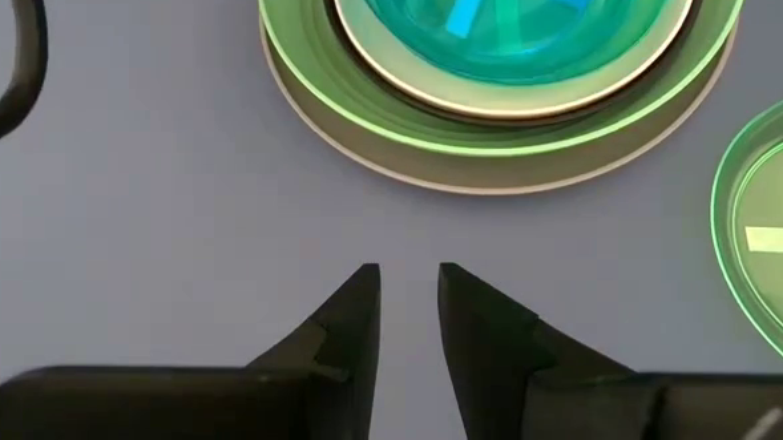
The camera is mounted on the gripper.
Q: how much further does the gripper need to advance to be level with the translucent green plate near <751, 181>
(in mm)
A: 105 millimetres
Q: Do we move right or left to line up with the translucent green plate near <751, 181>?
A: right
